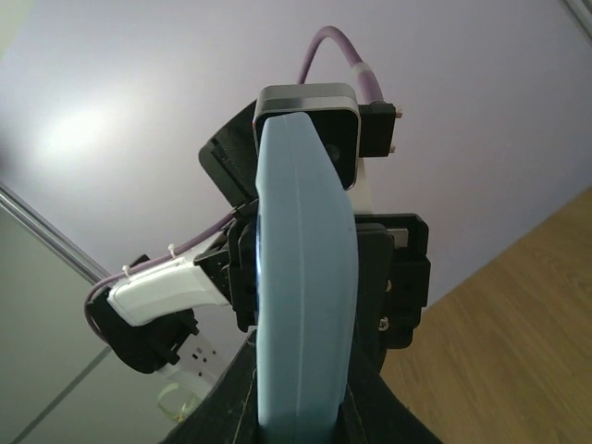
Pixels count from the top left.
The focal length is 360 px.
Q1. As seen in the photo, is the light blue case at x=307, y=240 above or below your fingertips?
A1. The light blue case at x=307, y=240 appears above the fingertips in the photo.

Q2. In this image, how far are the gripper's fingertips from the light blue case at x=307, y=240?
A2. 4.9 cm away.

